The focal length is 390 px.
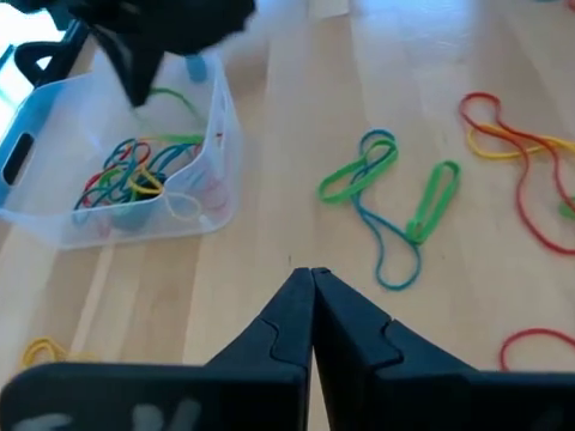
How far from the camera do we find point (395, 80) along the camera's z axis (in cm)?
36.4

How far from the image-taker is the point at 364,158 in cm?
32.0

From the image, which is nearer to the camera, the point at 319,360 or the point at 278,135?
the point at 319,360

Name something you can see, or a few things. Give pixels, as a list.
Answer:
- clear bin (46,204)

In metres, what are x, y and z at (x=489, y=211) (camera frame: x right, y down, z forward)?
(0.137, -0.003, 0.271)

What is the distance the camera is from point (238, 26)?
231mm

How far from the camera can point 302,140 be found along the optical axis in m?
0.35

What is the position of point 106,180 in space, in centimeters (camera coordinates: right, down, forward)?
(-17.5, -3.4, 36.3)

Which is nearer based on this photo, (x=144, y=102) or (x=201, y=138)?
(x=144, y=102)

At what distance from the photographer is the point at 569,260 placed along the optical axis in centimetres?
24.2

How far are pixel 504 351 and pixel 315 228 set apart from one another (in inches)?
5.51

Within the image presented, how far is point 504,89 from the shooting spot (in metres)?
0.33

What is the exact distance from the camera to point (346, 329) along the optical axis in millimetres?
70

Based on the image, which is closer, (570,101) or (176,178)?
(176,178)

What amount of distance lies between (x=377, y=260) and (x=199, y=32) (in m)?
0.18

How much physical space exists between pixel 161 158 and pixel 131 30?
0.471 feet

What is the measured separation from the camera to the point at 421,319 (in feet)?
0.79

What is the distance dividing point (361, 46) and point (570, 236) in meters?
0.26
